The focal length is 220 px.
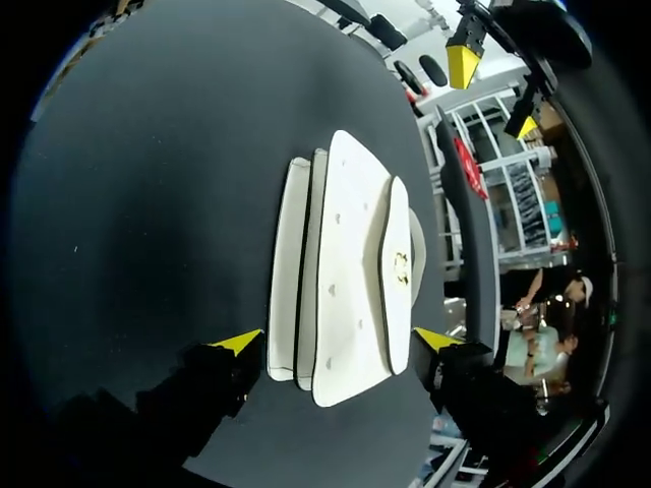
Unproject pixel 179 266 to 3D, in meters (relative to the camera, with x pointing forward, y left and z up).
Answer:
(0.115, 0.105, -0.010)

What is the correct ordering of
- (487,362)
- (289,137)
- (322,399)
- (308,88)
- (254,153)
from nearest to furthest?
1. (487,362)
2. (322,399)
3. (254,153)
4. (289,137)
5. (308,88)

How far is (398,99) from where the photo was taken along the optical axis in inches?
17.57

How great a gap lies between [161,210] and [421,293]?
0.355 meters

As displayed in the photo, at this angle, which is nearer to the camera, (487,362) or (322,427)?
(487,362)

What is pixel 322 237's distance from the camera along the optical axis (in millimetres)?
130

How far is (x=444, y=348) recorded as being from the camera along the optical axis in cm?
7.8

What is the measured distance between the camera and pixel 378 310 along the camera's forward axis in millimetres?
157

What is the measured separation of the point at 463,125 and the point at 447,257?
211.4 cm

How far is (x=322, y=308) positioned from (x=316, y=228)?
0.166 feet

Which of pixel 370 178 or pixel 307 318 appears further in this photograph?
pixel 370 178

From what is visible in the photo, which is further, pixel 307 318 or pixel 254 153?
pixel 254 153

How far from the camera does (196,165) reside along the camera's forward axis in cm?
12.9

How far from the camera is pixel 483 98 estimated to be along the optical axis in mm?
2143

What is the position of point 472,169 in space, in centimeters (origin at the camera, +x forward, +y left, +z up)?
(103.7, -80.8, 49.8)

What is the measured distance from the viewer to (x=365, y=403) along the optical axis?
0.211m

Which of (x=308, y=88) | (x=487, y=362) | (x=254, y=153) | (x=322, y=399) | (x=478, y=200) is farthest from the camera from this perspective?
(x=478, y=200)

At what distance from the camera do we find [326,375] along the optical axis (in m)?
0.113

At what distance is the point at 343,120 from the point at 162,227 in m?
0.259

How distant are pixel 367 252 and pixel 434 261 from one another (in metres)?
0.290

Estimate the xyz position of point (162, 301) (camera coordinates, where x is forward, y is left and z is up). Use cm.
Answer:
(10.3, 11.3, -3.2)

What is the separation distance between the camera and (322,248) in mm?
129

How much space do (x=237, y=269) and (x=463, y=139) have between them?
3.428m
